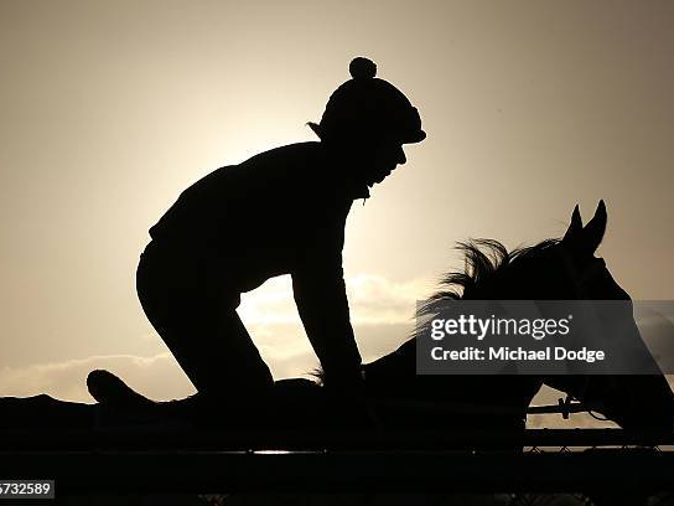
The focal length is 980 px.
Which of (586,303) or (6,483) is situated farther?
(586,303)

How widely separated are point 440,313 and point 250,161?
1.95m

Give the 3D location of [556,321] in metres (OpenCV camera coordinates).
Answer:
(1.46, 0.46, 6.48)

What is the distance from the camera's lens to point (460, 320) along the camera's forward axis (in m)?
6.64

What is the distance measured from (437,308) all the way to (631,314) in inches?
53.0

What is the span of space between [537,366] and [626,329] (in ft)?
2.22

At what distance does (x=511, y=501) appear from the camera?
160 inches

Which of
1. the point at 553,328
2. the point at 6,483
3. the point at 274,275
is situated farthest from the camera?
the point at 553,328

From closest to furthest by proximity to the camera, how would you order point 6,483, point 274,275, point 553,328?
point 6,483, point 274,275, point 553,328

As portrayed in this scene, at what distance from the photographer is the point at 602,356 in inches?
264

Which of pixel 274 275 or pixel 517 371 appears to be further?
pixel 517 371

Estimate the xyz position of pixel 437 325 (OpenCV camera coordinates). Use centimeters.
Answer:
(69, 49, 666)

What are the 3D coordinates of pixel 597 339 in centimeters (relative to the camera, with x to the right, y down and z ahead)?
(176, 58, 659)

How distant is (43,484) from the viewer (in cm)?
267

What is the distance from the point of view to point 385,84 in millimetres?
5486

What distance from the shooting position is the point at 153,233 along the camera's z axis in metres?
5.63

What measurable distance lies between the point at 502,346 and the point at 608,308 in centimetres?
86

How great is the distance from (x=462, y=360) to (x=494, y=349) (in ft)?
0.79

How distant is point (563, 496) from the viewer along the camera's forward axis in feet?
14.8

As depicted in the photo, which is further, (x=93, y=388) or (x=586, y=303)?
(x=586, y=303)

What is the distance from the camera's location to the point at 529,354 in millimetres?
6517

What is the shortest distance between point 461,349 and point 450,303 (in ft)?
1.53

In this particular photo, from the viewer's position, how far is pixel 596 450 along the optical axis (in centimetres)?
294
